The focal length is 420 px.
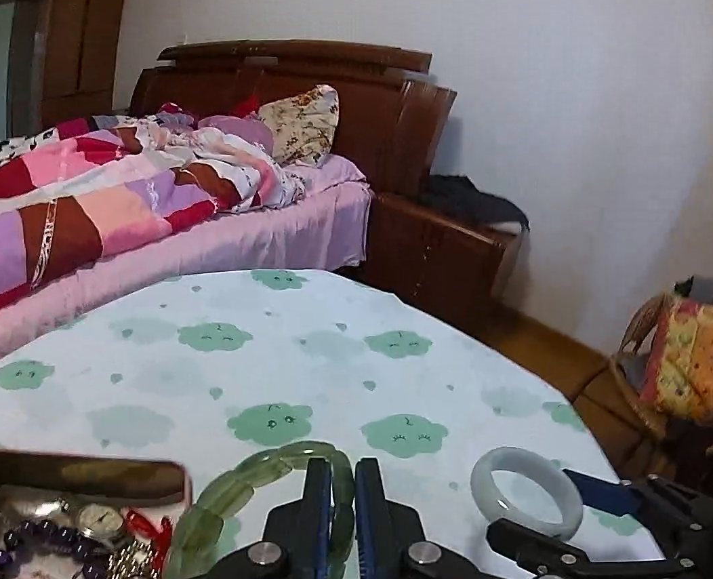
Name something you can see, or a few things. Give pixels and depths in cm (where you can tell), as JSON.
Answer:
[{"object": "wristwatch", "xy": [96, 516], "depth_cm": 18.2}, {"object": "green bead bangle", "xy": [224, 498]}]

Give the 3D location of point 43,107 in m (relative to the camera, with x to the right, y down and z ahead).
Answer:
(-2.157, -1.432, 2.151)

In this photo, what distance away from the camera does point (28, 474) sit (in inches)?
7.07

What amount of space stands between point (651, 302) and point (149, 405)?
1.185 m

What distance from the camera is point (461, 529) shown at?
0.241 m

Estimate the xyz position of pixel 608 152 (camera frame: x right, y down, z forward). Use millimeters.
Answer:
(993, -590, 1387)

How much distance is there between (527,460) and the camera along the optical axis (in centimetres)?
21.8

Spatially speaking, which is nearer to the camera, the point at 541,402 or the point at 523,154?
the point at 541,402

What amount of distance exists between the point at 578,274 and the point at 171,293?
1635mm

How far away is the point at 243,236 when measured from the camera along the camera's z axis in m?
1.057

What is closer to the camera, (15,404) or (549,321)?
(15,404)

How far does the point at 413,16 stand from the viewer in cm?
156.5

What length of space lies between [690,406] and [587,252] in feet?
3.132

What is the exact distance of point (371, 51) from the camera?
1588 millimetres

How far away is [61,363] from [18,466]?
13.8cm

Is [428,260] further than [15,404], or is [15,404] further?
[428,260]

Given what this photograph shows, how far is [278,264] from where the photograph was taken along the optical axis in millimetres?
1169

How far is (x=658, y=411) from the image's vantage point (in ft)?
2.489
